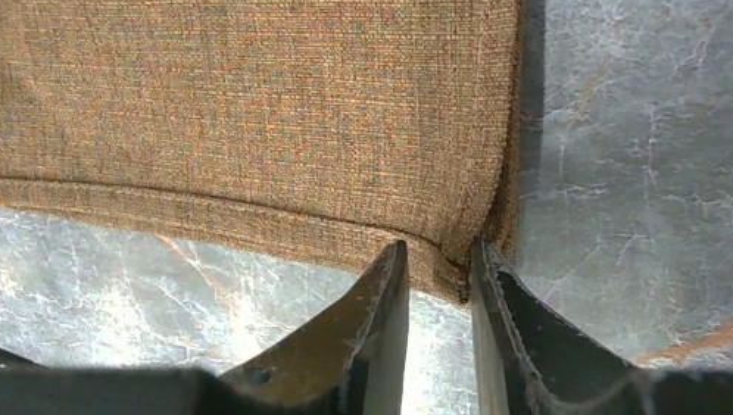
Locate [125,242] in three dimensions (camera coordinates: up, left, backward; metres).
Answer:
(-0.012, 0.082, -0.232)

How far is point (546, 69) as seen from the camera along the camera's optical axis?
0.458ft

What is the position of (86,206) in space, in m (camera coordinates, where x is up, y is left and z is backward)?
(0.001, 0.090, -0.220)

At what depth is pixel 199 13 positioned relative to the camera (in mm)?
174

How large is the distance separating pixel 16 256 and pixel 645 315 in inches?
9.21

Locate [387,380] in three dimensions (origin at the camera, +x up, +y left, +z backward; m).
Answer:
(-0.026, -0.004, -0.097)

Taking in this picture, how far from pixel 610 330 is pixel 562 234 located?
1.12 inches

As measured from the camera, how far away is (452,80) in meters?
0.147

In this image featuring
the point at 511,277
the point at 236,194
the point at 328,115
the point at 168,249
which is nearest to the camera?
the point at 511,277

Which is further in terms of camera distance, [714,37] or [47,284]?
[47,284]

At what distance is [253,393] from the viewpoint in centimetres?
7.1

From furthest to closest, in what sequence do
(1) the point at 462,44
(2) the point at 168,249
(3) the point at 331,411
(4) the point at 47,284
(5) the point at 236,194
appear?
(4) the point at 47,284 > (2) the point at 168,249 > (5) the point at 236,194 > (1) the point at 462,44 > (3) the point at 331,411

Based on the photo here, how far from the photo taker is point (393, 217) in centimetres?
17.0

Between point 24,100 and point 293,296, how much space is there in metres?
0.108

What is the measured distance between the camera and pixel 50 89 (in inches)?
8.29

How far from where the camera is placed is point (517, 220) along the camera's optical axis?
6.21 inches

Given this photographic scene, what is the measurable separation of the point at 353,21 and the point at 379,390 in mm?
97

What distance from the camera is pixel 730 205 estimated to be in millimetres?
132

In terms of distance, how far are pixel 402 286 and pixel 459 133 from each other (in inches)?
1.79

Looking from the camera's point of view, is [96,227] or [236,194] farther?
[96,227]

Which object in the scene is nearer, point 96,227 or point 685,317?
point 685,317

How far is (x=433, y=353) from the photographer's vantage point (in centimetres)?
18.8

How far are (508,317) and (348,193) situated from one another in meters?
0.084
